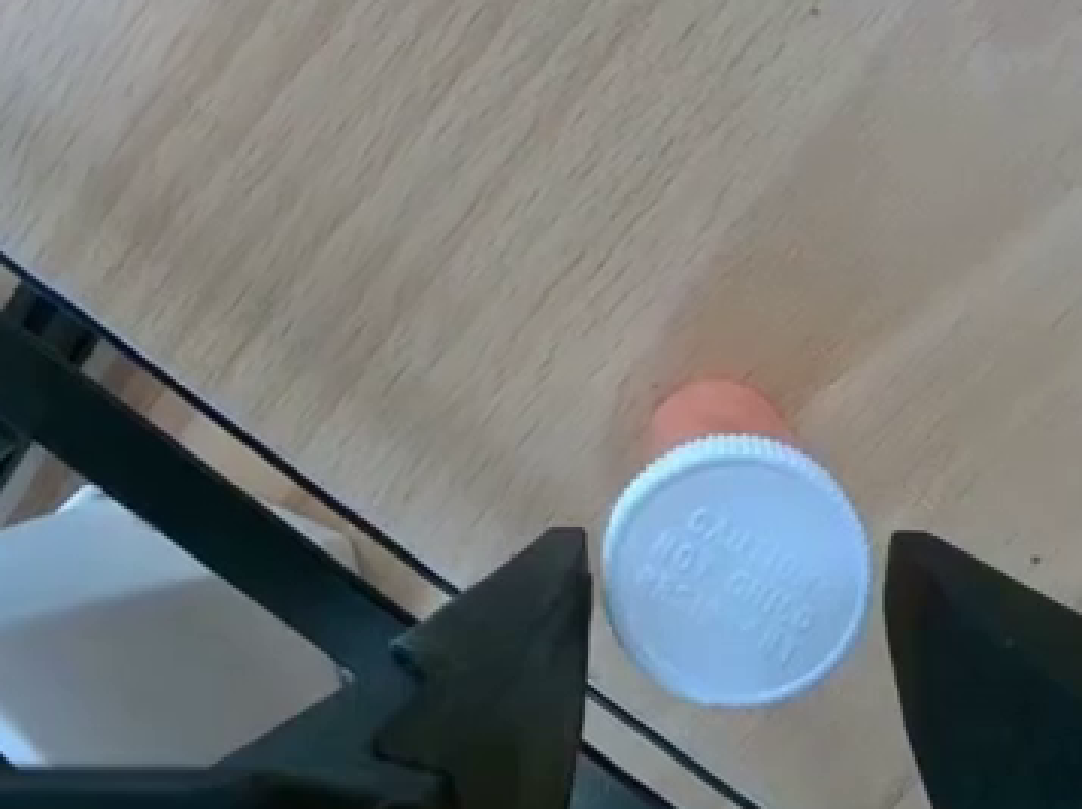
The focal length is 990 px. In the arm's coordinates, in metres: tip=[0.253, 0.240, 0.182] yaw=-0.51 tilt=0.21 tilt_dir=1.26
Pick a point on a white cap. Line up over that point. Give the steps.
White cap: pixel (738, 546)
Where the gripper would land: (757, 579)
Gap right in the image ≈ -0.002 m
Gap up in the image ≈ 0.008 m
Image right, in the arm's axes = (cos(yaw), sin(yaw)) = (cos(-0.51), sin(-0.51)) = (0.873, -0.488)
Image up, in the arm's axes = (-sin(yaw), cos(yaw)) = (0.488, 0.873)
Move = gap right × image right + gap up × image up = -0.002 × (0.873, -0.488) + 0.008 × (0.488, 0.873) = (0.002, 0.008) m
Target = tip + move = (0.253, 0.240) + (0.002, 0.008) = (0.255, 0.248) m
Distance to move = √(0.002² + 0.008²) = 0.008 m
Lined up to begin with (within 0.02 m)? 0.008 < 0.02, so yes
